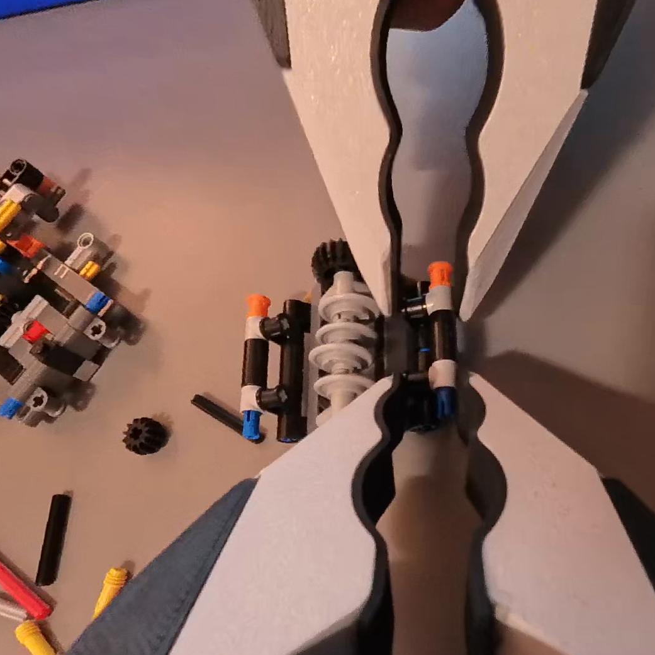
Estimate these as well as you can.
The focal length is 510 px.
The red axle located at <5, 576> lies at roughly 0.189 metres from the camera.
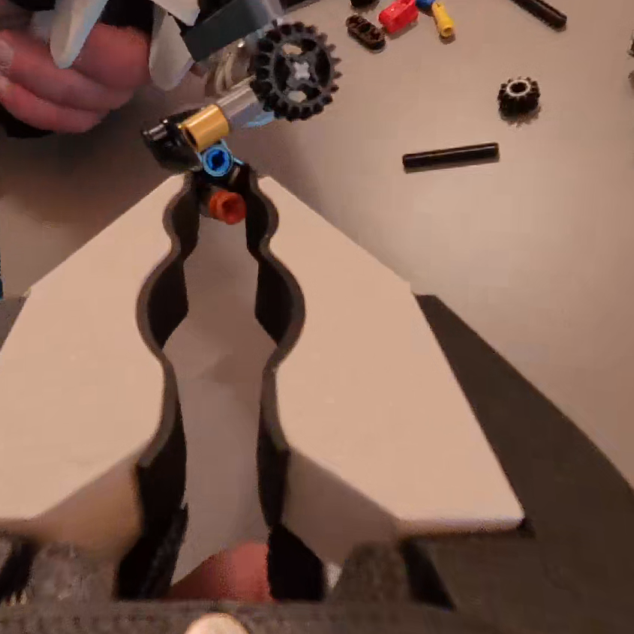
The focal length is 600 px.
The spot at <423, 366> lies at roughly 0.087 metres from the camera.
